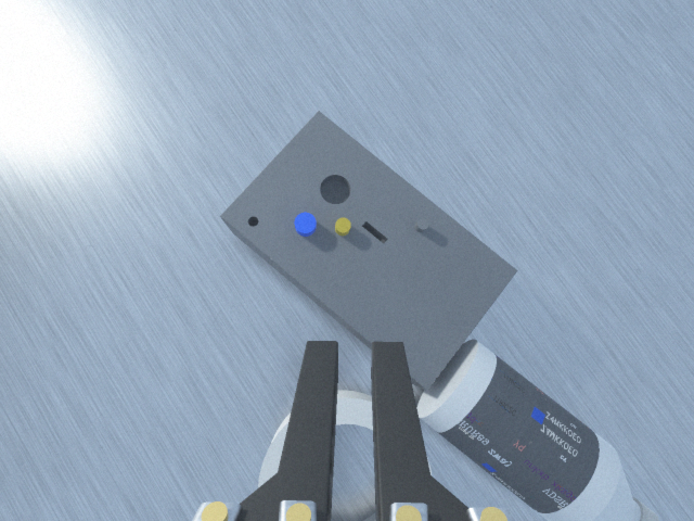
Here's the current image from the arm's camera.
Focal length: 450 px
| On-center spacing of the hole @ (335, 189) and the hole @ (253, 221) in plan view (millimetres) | 60mm |
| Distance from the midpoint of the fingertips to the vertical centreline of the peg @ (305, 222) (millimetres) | 83mm |
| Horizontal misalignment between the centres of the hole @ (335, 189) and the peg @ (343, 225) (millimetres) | 28mm |
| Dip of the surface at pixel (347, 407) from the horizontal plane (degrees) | 0° |
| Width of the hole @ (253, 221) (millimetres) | 7mm |
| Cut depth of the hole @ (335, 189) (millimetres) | 10mm |
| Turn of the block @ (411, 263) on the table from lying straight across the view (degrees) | 40° |
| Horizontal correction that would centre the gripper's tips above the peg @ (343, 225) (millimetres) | 80mm |
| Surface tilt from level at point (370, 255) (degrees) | 0° |
